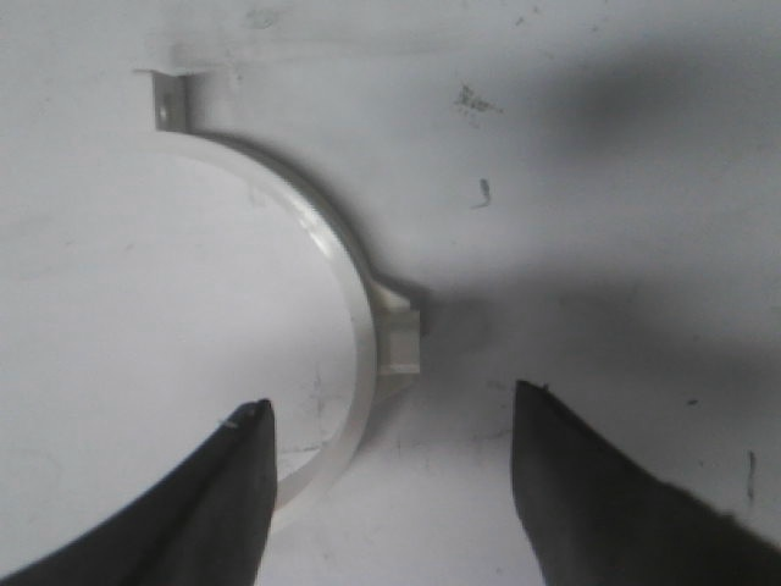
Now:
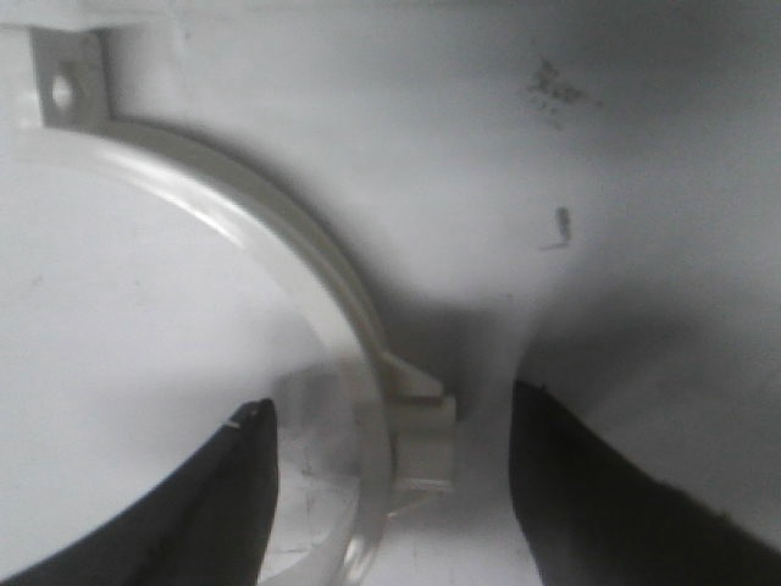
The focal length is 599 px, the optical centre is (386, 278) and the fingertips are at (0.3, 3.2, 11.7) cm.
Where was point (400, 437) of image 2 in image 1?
[383, 335]
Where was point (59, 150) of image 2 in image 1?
[163, 145]
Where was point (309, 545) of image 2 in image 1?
[320, 443]
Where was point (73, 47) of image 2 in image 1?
[171, 84]
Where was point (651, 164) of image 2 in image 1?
[538, 150]
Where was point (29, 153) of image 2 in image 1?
[145, 146]
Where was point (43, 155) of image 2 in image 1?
[153, 148]
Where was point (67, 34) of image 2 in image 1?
[169, 77]
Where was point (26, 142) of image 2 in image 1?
[144, 139]
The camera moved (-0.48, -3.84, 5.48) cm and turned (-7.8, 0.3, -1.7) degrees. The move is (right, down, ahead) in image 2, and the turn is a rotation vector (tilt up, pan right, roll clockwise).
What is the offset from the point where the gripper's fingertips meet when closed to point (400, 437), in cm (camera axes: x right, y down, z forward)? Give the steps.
Same point in image 1: (383, 335)
Lens distortion: small
With the camera's turn undone = (383, 335) rotated by (7.8, -0.3, 1.7) degrees = (379, 253)
Shift in y = 253 − 437 = -184 px
Pixels from centre = 253 − 278 = -25 px
Depth = (focal length × move down − pixels from centre × move ahead) / shift = (599 × (-3.84) − (-25) × 5.48) / (-184) = (-2300.16 − (-137)) / (-184) = -2163.16 / (-184) = 11.8 cm
Right of the camera = (x − centre x) × depth / focal length = (400 − 386) × 11.8 / 599 = 0.3 cm
Down from the camera = (y − centre y) × depth / focal length = (437 − 278) × 11.8 / 599 = 3.1 cm
From the fingertips = (right, down, depth) − fingertips = (0.3, 3.1, 11.8) − (0.3, 3.2, 11.7) = (0.0, -0.1, 0.1) cm
Between the fingers? yes
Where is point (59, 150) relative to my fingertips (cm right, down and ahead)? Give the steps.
Same point in image 1: (163, 145)
Lens distortion: small
With the camera's turn undone = (163, 145) rotated by (7.8, -0.3, 1.7) degrees = (155, 49)
Shift in y = 49 − 150 = -101 px
Pixels from centre = 49 − 278 = -229 px
Depth = (focal length × move down − pixels from centre × move ahead) / shift = (599 × (-3.84) − (-229) × 5.48) / (-101) = (-2300.16 − (-1254.92)) / (-101) = -1045.24 / (-101) = 10.3 cm
Right of the camera = (x − centre x) × depth / focal length = (59 − 386) × 10.3 / 599 = -5.6 cm
Down from the camera = (y − centre y) × depth / focal length = (150 − 278) × 10.3 / 599 = -2.2 cm
From the fingertips = (right, down, depth) − fingertips = (-5.6, -2.2, 10.3) − (0.3, 3.2, 11.7) = (-5.9, -5.4, -1.4) cm
Between the fingers? no
